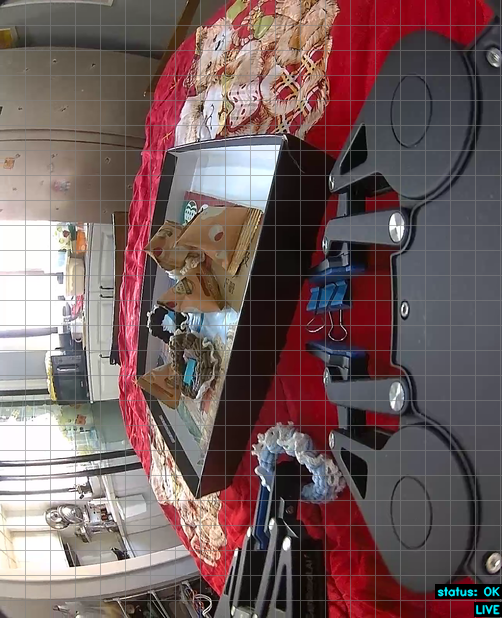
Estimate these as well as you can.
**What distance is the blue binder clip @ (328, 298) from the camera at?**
approximately 147 millimeters

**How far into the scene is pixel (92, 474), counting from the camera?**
approximately 1474 millimeters

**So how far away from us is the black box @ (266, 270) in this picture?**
approximately 159 millimeters

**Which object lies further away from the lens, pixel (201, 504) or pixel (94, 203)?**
pixel (94, 203)

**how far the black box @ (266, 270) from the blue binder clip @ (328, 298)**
approximately 38 millimeters

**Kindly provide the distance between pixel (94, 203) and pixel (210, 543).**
approximately 1368 millimeters

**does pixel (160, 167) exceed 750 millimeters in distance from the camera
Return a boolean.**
false

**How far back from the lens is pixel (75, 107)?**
approximately 909 millimeters

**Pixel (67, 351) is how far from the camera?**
approximately 1777 millimeters

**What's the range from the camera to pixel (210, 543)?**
approximately 325 millimeters

